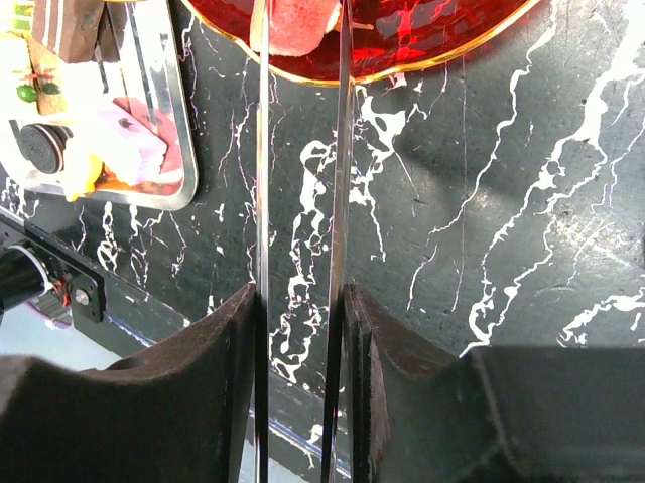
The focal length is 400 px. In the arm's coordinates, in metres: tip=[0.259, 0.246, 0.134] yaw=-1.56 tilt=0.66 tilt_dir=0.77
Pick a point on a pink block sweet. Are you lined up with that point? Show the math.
Pink block sweet: pixel (297, 24)
Going straight down, the gripper lands at: (396, 204)
Offset right in the image ≈ -0.034 m
Offset up in the image ≈ 0.094 m
Image right, in the arm's axes = (cos(yaw), sin(yaw)) = (cos(-1.56), sin(-1.56)) = (0.011, -1.000)
Image up, in the arm's axes = (-sin(yaw), cos(yaw)) = (1.000, 0.011)
Move = offset right * image right + offset up * image up = -0.034 * (0.011, -1.000) + 0.094 * (1.000, 0.011) = (0.094, 0.035) m
Goal = tip + move = (0.259, 0.246) + (0.094, 0.035) = (0.353, 0.281) m
Distance to move = sqrt(0.094^2 + 0.035^2) = 0.100 m
Lined up (within 0.02 m)? 0.100 >= 0.02, so no
